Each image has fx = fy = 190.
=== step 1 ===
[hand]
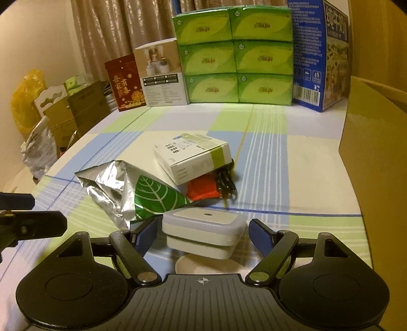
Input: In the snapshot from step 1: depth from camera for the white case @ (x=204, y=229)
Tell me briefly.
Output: Maybe 4.7 inches.
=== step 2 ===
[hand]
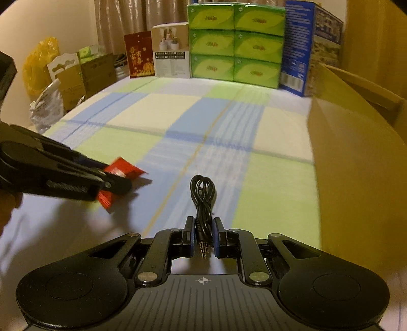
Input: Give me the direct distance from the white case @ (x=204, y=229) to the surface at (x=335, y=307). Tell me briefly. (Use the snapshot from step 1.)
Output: Just about 3.7 inches.
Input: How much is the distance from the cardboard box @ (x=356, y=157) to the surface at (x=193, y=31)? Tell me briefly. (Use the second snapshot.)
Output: roughly 19.6 inches
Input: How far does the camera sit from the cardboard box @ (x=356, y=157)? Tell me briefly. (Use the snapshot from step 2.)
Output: About 4.2 inches.
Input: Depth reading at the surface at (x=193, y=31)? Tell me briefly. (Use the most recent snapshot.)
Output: Close to 15.9 inches.
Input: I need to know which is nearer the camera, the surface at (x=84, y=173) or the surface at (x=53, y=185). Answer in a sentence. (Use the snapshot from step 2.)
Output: It looks like the surface at (x=53, y=185) is nearer.
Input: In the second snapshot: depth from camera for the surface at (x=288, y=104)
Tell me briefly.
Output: 14.8 inches, roughly.
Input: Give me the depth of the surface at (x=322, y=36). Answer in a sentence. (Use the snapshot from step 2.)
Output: That's 12.3 inches.
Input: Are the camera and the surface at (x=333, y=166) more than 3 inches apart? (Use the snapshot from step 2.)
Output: yes
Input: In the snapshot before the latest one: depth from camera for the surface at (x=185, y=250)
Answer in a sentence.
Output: That's 4.9 inches.
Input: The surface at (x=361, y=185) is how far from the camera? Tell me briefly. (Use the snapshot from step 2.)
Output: 3.8 inches.
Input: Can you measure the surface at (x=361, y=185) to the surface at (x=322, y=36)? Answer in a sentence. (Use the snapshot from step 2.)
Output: The distance is about 18.3 inches.
